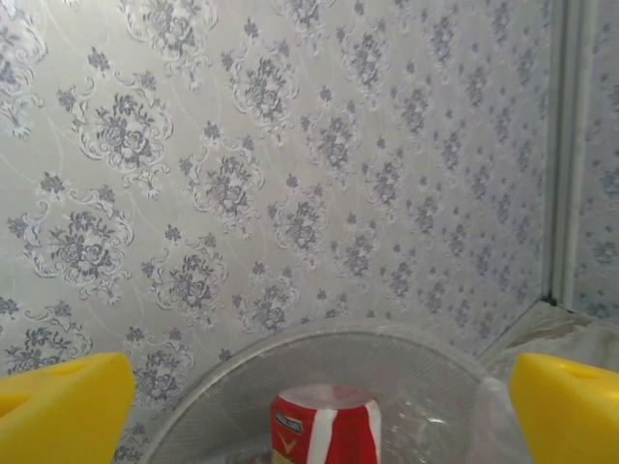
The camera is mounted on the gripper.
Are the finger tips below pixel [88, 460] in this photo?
No.
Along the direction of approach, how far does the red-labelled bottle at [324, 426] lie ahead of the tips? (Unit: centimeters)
9.2 centimeters.
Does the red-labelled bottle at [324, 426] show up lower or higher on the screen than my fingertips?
Lower.
